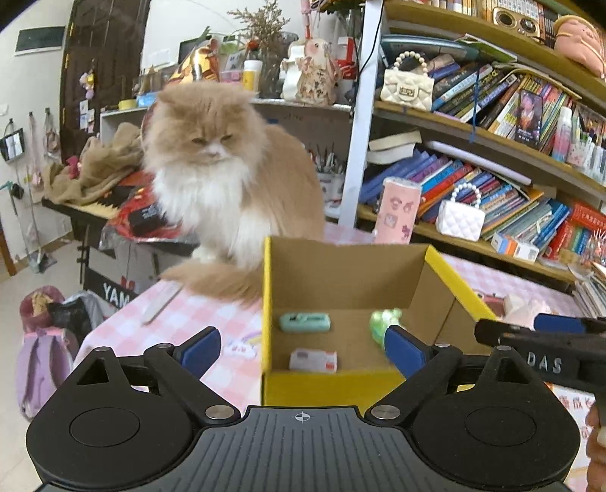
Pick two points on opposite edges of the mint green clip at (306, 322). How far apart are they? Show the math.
Physical size ≈ 7.0 cm
Endpoints: (278, 322), (330, 322)
Size in the image = 330 - 278 = 52 px
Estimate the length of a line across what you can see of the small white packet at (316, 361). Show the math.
Physical size ≈ 5.5 cm
Endpoints: (289, 359), (337, 363)
Size in the image = √((337 - 289)² + (363 - 359)²) = 48 px
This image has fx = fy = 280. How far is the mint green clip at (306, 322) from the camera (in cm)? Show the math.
Distance = focal length · physical size / size in the image = 280 · 7.0 / 52 = 37.7 cm
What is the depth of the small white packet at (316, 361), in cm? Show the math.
Distance = focal length · physical size / size in the image = 280 · 5.5 / 48 = 32.1 cm
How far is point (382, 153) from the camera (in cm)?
66.0
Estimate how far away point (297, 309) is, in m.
0.410
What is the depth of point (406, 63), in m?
0.525
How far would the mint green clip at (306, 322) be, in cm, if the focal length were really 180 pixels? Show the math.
Distance = focal length · physical size / size in the image = 180 · 7.0 / 52 = 24.2 cm
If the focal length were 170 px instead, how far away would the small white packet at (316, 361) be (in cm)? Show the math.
Distance = focal length · physical size / size in the image = 170 · 5.5 / 48 = 19.5 cm
